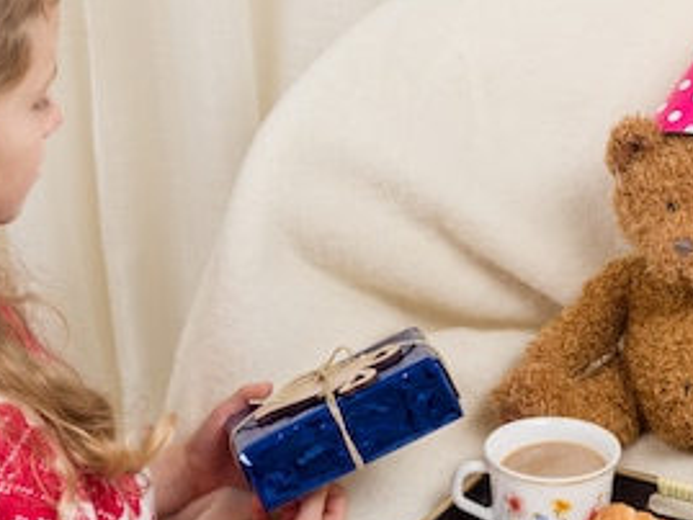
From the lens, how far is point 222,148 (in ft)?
5.91

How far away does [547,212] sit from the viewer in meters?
1.42

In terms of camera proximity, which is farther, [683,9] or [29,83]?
[683,9]

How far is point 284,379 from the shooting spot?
4.52ft

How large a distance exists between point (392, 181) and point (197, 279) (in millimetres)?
543

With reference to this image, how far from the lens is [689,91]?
4.25 feet

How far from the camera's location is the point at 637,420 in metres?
1.36

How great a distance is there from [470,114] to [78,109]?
0.61m

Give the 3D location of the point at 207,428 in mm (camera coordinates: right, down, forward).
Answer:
(-100, 122, 1333)

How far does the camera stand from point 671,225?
127 cm

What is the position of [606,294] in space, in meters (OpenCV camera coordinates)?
(0.19, 0.03, 1.37)

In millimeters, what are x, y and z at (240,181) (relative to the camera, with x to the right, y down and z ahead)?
(-79, -59, 1389)

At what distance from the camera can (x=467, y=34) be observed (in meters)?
1.42

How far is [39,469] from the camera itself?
102cm

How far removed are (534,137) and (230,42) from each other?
17.7 inches

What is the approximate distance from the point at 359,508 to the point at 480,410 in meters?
0.15

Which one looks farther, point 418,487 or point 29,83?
point 418,487

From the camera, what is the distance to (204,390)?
1.39 meters

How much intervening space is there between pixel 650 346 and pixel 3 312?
18.5 inches

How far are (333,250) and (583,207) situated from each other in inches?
7.7
